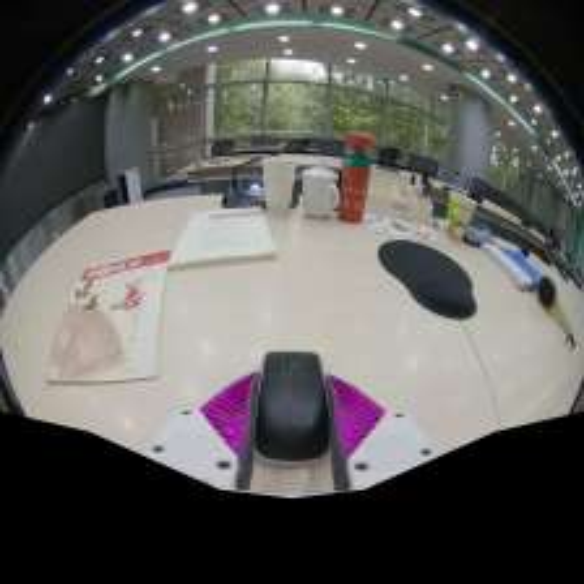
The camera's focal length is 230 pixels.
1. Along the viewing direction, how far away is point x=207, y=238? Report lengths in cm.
40.7 cm
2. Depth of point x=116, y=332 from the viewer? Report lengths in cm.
22.3 cm
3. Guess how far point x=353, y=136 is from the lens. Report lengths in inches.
16.1 in
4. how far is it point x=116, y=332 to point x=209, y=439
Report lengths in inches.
9.6 in
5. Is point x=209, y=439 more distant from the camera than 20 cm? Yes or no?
No
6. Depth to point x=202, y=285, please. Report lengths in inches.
12.2 in
